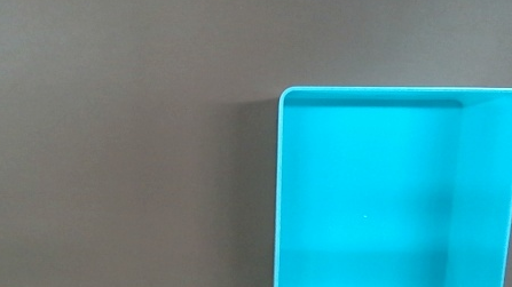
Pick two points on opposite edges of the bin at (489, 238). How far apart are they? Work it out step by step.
Real size ≈ 25.7 cm
Opposite edges: (275, 232), (510, 238)
Size in pixels = √((510 − 275)² + (238 − 232)²) = 235 px
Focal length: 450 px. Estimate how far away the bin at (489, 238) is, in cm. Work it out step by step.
Distance from the camera = focal length × real size / size in pixels = 450 × 25.7 / 235 = 49.2 cm
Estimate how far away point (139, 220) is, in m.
0.56
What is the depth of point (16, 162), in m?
0.55
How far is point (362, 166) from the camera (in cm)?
54.7
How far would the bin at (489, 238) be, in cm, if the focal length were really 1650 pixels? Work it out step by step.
Distance from the camera = focal length × real size / size in pixels = 1650 × 25.7 / 235 = 180.4 cm
